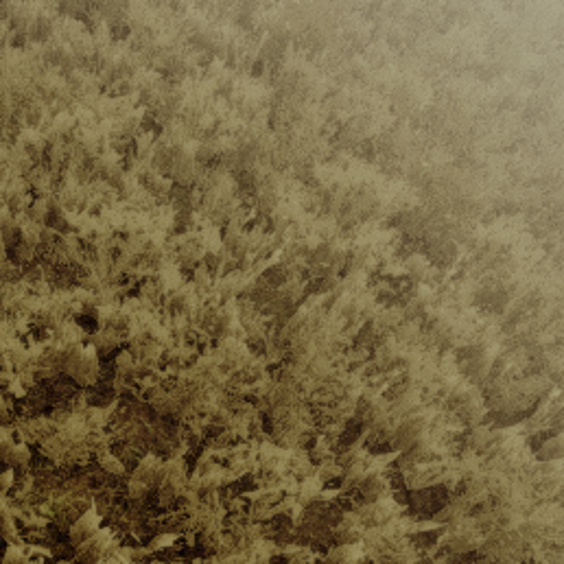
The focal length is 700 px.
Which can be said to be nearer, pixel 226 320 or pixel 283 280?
pixel 226 320

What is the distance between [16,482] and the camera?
342 cm

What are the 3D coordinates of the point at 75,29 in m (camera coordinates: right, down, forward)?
(-1.64, -1.88, 5.79)

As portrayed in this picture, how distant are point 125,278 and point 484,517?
2.73 m

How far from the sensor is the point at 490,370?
5.60 metres

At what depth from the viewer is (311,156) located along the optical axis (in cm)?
594

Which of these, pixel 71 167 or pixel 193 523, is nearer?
pixel 193 523

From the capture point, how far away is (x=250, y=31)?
23.2ft

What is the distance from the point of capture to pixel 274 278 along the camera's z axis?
5393 millimetres

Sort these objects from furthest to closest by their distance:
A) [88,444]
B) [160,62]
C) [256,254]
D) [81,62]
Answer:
1. [160,62]
2. [81,62]
3. [256,254]
4. [88,444]

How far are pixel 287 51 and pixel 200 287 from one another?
109 inches

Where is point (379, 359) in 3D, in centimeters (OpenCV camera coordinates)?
(63, 56, 490)

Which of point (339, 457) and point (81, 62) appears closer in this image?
point (339, 457)

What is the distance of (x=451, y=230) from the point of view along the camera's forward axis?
20.3ft

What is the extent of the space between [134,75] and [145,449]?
3255 millimetres

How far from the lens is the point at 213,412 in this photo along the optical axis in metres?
3.90

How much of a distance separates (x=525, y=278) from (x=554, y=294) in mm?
222

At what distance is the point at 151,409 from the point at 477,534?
6.93ft

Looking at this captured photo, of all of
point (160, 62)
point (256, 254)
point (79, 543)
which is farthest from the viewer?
point (160, 62)

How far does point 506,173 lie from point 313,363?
3.56 metres

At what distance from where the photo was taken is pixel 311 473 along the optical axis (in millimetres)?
3902

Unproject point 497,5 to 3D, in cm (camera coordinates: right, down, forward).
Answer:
(228, -291, 932)

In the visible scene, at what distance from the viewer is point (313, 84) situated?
6.61 m
